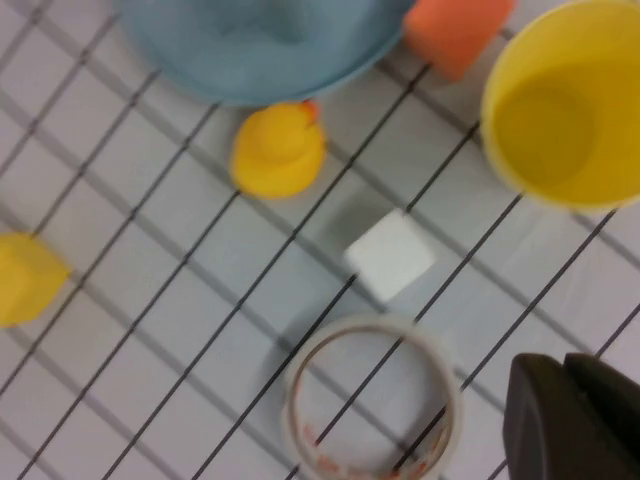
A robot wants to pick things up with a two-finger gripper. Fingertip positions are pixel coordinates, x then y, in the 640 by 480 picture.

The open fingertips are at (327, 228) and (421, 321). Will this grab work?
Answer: Yes

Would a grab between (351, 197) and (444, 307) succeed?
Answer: Yes

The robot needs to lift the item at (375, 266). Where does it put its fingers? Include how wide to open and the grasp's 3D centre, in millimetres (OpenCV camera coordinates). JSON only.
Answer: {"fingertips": [[348, 289], [435, 221]], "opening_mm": 58, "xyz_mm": [37, 5, 320]}

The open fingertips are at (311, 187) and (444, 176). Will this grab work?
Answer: No

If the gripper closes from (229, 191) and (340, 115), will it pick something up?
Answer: Yes

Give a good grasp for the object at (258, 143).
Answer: [[217, 161], [343, 148]]

